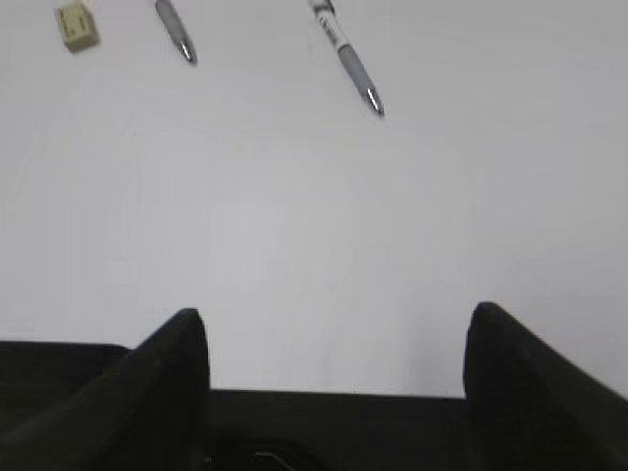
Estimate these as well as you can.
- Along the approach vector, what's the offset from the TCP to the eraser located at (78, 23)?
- About 315 millimetres, forward only.
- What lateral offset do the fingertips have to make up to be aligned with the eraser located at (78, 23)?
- Should be 181 millimetres left.
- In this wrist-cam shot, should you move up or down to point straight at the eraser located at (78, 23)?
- Up from the camera's view.
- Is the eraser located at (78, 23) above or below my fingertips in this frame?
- The eraser located at (78, 23) appears above the fingertips in the frame.
